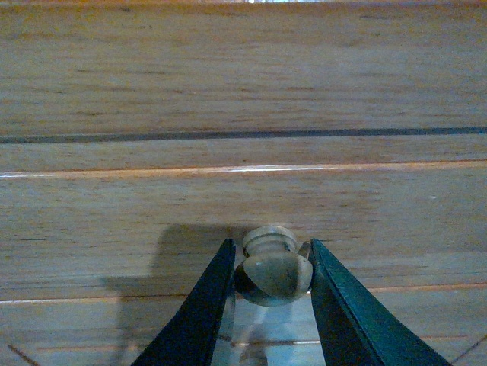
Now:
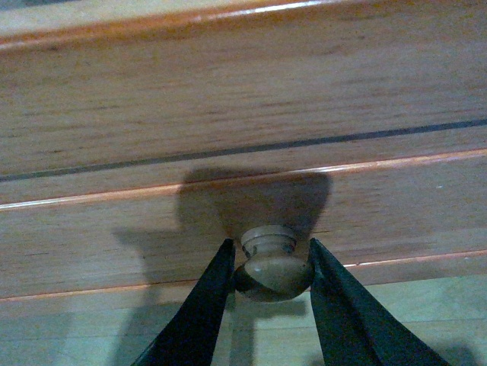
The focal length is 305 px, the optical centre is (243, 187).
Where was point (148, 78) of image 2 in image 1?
moved
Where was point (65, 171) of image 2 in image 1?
moved
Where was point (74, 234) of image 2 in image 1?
moved
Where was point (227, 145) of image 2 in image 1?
moved
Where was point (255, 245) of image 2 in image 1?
moved
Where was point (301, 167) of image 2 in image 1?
moved
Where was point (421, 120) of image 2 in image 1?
moved
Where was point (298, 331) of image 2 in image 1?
out of view
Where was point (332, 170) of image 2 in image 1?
moved
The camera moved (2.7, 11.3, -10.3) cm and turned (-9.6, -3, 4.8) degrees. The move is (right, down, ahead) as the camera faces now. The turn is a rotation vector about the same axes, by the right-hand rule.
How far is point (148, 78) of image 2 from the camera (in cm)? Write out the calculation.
Match in image 1: it moved, so can't triangulate
Depth: about 5.4 cm
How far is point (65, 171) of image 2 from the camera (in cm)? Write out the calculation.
Match in image 1: it moved, so can't triangulate
Depth: about 7.0 cm
